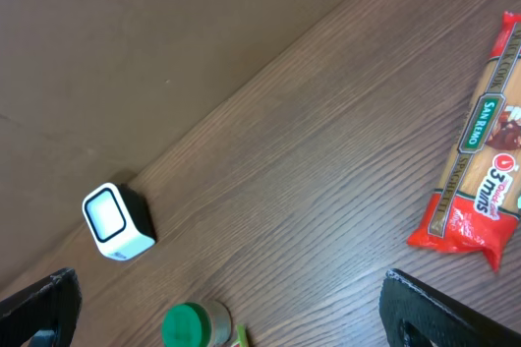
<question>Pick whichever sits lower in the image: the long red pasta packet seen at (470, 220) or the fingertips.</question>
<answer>The fingertips are lower in the image.</answer>
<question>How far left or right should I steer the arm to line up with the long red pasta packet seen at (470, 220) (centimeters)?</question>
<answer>Best guess: 25.4 centimeters to the right.</answer>
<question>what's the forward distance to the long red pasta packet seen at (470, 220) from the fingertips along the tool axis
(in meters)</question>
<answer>0.210 meters more.</answer>
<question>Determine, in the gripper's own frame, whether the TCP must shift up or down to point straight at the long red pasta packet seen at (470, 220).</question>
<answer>Go down.</answer>
